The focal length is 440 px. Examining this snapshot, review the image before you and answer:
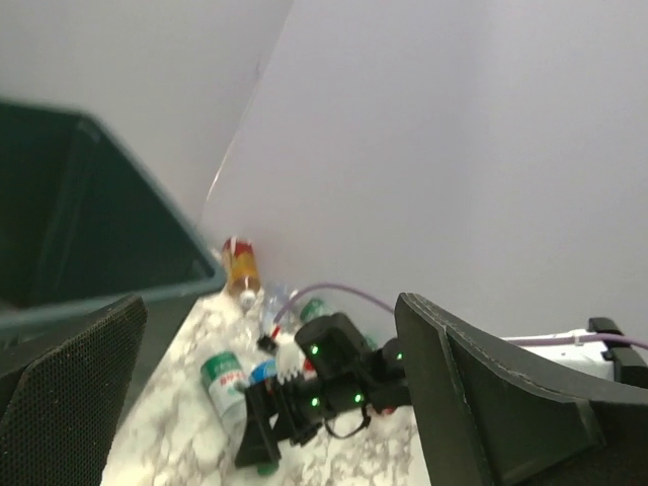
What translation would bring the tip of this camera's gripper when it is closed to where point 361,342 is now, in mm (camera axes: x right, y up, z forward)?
(65, -103, 399)

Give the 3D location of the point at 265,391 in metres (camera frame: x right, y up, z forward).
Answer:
(-0.077, -0.195, 0.569)

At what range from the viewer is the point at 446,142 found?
32.16 inches

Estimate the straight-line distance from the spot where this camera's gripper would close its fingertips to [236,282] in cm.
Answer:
78.2

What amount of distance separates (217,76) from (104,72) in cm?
25.7

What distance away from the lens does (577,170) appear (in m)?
0.75

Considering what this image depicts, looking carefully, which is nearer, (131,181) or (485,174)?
(131,181)

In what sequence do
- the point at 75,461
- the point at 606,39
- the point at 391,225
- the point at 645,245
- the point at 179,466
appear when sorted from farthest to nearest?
the point at 391,225 → the point at 645,245 → the point at 606,39 → the point at 179,466 → the point at 75,461

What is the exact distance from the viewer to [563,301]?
0.80 metres

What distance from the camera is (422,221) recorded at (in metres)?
0.87

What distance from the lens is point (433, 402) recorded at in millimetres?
116

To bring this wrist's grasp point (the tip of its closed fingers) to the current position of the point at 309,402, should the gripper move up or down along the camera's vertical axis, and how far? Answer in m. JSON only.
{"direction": "down", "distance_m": 0.186}

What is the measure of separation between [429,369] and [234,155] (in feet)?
3.10

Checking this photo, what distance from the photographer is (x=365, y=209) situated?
910 mm

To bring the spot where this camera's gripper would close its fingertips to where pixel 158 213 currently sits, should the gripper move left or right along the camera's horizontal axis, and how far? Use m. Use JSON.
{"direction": "left", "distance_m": 0.153}

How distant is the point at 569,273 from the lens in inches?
31.04

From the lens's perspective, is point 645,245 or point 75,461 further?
point 645,245

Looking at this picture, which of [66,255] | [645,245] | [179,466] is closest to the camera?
[66,255]

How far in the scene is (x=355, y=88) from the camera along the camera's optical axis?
858mm

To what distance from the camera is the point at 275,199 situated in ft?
3.24

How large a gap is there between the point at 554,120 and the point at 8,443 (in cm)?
82.8

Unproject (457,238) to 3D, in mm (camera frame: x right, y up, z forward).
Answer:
(250, 8, 851)

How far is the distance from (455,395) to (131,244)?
0.44 m

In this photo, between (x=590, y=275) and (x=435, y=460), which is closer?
(x=435, y=460)

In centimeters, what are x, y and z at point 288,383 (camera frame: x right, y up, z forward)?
(-4.9, -18.8, 58.4)

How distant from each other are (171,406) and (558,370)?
65.5cm

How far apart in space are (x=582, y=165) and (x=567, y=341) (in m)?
0.38
